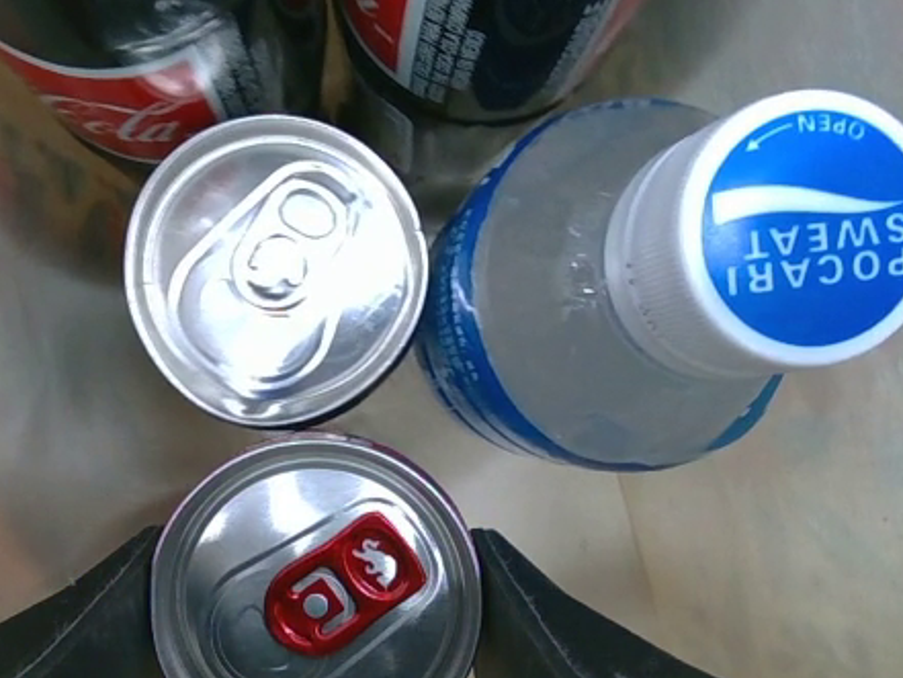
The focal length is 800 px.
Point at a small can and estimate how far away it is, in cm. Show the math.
Location: (318, 570)
Endpoints: (152, 601), (480, 601)
Apparent size = 480 - 152 = 328 px
Real size ≈ 5.0 cm
Distance = focal length * real size / apparent size = 800 * 5.0 / 328 = 12.2 cm
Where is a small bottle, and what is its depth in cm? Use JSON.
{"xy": [660, 255], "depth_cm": 8.7}
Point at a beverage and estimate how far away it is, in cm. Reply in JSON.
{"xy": [150, 44], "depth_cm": 11.5}
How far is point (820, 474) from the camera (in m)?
0.186
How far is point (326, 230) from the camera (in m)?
0.142
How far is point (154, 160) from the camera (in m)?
0.157
